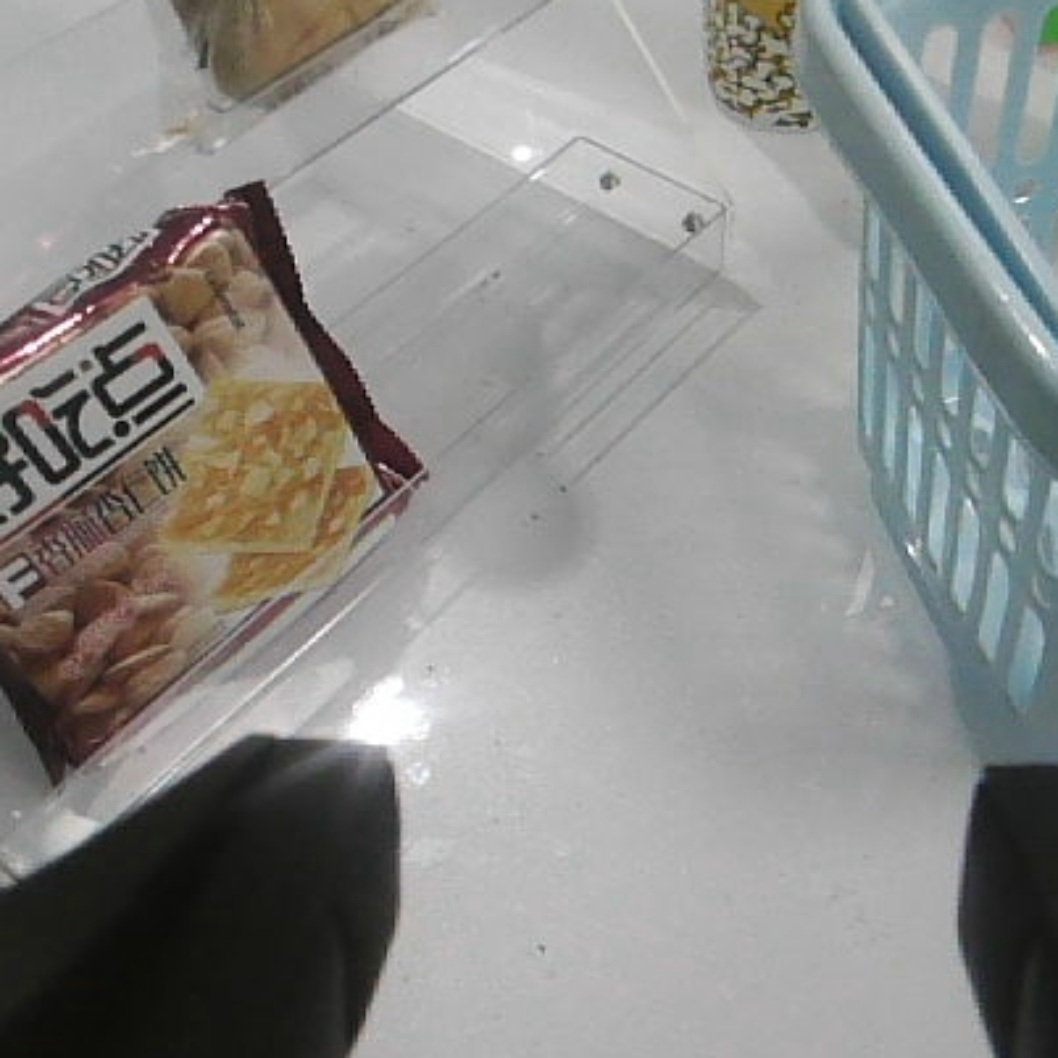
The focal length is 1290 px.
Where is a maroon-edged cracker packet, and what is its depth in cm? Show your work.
Position in the image: (153, 461)
Endpoints: (21, 311), (249, 633)
Size in the image = √((249 - 21)² + (633 - 311)²) = 395 px
True size ≈ 11.4 cm
Depth = focal length × true size / size in the image = 1290 × 11.4 / 395 = 37.2 cm
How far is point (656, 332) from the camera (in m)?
0.519
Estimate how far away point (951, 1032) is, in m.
0.355
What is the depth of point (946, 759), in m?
0.405
